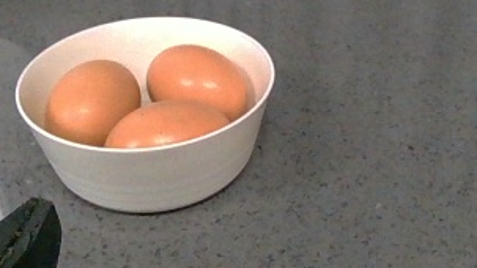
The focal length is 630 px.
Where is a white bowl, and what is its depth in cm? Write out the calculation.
Position in the image: (158, 178)
Opposite edges: (22, 115), (262, 115)
Apparent size = 262 - 22 = 240 px
Actual size: about 10.5 cm
Distance = focal length * actual size / apparent size = 630 * 10.5 / 240 = 27.6 cm
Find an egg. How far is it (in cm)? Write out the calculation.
Position in the image: (184, 71)
Opposite edges: (150, 65), (251, 92)
Apparent size = sqrt((251 - 150)^2 + (92 - 65)^2) = 105 px
Actual size: about 5.3 cm
Distance = focal length * actual size / apparent size = 630 * 5.3 / 105 = 31.8 cm
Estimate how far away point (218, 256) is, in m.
0.26
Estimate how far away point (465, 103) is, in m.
0.35
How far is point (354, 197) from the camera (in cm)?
28.5
